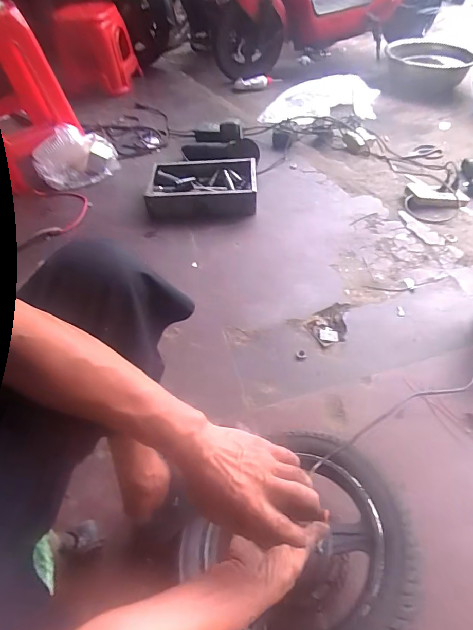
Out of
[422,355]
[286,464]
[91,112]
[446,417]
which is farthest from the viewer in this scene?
[91,112]

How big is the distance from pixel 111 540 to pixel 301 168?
1256 millimetres

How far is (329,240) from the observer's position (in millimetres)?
1133

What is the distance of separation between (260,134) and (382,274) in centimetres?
84.5

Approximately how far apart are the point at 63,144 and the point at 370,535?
143.0 centimetres

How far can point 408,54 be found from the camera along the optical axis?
7.111 feet

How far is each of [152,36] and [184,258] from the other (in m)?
1.905

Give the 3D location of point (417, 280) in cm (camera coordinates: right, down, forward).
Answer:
(46.4, -8.8, 101.7)

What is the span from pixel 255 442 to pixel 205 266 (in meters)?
0.745

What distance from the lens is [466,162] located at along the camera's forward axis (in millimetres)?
1392

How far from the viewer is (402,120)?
6.135ft

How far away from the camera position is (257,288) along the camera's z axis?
41.24 inches

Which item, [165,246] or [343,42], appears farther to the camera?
[343,42]

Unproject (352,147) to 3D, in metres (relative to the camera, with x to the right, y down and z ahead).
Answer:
(0.448, -0.649, 1.536)

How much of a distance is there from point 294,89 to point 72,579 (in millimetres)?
2002

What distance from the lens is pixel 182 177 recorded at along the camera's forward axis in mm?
1350

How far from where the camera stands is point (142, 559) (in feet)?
2.014

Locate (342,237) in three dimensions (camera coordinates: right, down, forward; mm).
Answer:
(304, -222, 1140)

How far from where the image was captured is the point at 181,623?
353 millimetres

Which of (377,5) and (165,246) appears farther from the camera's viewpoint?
(377,5)

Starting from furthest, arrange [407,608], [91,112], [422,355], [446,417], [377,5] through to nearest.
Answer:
1. [377,5]
2. [91,112]
3. [422,355]
4. [446,417]
5. [407,608]

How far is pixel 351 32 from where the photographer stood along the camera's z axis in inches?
90.49

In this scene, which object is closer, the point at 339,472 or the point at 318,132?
the point at 339,472
